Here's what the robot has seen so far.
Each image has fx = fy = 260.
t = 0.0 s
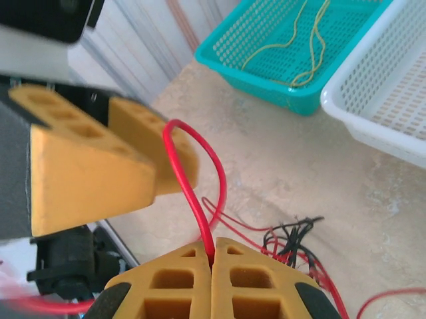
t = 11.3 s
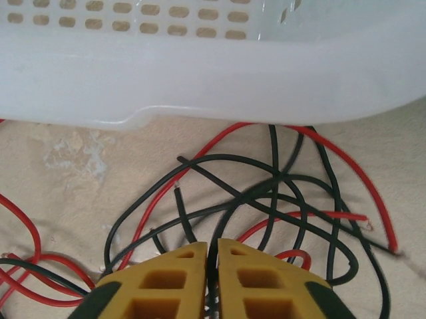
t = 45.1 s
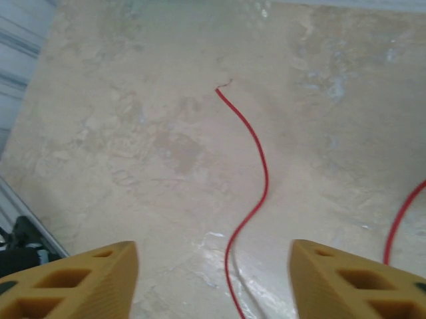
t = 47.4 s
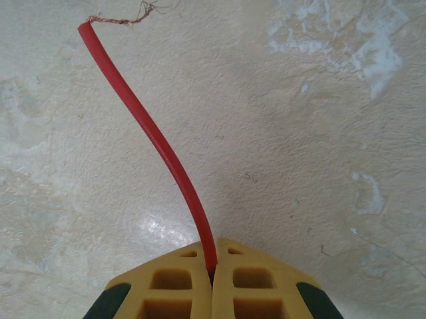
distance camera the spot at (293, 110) I'd estimate 89mm.
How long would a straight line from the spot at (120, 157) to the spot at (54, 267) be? Roughly 66mm in a straight line.
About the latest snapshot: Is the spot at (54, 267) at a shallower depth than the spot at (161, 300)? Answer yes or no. no
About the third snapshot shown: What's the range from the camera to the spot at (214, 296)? The camera is 243mm from the spot at (214, 296).
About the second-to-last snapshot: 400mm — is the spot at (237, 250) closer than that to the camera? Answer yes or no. yes
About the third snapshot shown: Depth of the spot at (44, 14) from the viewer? The spot at (44, 14) sits about 539mm away.
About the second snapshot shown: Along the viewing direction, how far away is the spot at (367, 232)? It's roughly 144mm from the lens.
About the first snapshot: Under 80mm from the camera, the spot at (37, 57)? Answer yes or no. no
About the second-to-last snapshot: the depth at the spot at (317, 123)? Somewhere near 220mm.
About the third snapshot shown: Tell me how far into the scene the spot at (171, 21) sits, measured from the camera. Roughly 329mm from the viewpoint.
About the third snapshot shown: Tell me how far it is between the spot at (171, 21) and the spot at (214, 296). Best guess: 319mm.
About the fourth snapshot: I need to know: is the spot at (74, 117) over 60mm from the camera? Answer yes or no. yes
